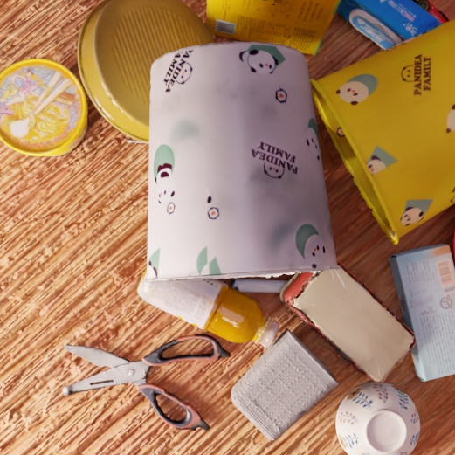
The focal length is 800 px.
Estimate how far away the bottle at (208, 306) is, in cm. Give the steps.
Edge pixels: (145, 276), (275, 339)
Actual size ≈ 19.0 cm
Apparent size = √((275 - 145)² + (339 - 276)²) = 144 px
Distance = focal length · actual size / apparent size = 800 · 19.0 / 144 = 105.6 cm
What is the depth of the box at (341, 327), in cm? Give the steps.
Edge pixels: (293, 276), (395, 366)
Actual size ≈ 17.6 cm
Apparent size = √((395 - 293)² + (366 - 276)²) = 136 px
Distance = focal length · actual size / apparent size = 800 · 17.6 / 136 = 103.5 cm
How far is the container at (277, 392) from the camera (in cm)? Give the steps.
Edge pixels: (248, 419), (314, 356)
Actual size ≈ 11.9 cm
Apparent size = √((314 - 248)² + (419 - 356)²) = 91 px
Distance = focal length · actual size / apparent size = 800 · 11.9 / 91 = 104.6 cm
